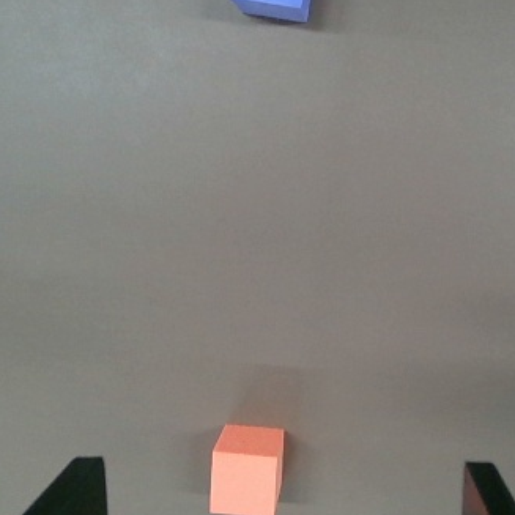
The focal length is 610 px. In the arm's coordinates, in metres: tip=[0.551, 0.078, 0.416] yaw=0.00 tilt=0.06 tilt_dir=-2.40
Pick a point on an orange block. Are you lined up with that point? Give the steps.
Orange block: at (248, 465)
Where the gripper would land: (332, 246)
Offset right in the image ≈ -0.078 m
Offset up in the image ≈ -0.194 m
Image right, in the arm's axes = (cos(yaw), sin(yaw)) = (cos(0.00), sin(0.00)) = (1.000, 0.000)
Image up, in the arm's axes = (-sin(yaw), cos(yaw)) = (0.000, 1.000)
Move = offset right × image right + offset up × image up = -0.078 × (1.000, 0.000) + (-0.194) × (0.000, 1.000) = (-0.078, -0.194) m
Goal = tip + move = (0.551, 0.078) + (-0.078, -0.194) = (0.473, -0.116) m
Distance to move = √((-0.078)² + (-0.194)²) = 0.209 m
Lined up (within 0.02 m)? 0.209 ≥ 0.02, so no
